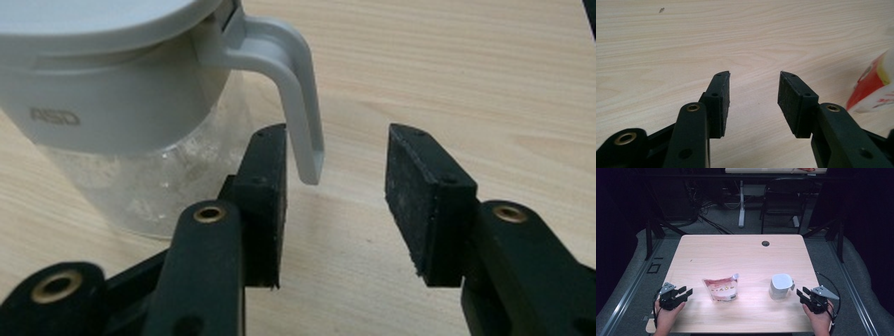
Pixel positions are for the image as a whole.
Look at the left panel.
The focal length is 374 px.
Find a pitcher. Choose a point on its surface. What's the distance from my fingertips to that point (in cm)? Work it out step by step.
Where the fingertips would meet: pixel (335, 151), depth ≈ 11.2 cm
Pitcher: pixel (100, 79), depth ≈ 10.0 cm
Ahead = object depth − fingertip depth = 10.0 − 11.2 = -1.2 cm
Right of the fingertips ≈ -6.5 cm
Down from the fingertips ≈ -2.0 cm
Distance = √(ahead² + right² + down²) = √((-1.2)² + (-6.5)² + (-2.0)²) = 6.9 cm
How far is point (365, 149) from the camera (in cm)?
20.7
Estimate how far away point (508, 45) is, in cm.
26.3
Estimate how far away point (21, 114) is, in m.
0.113
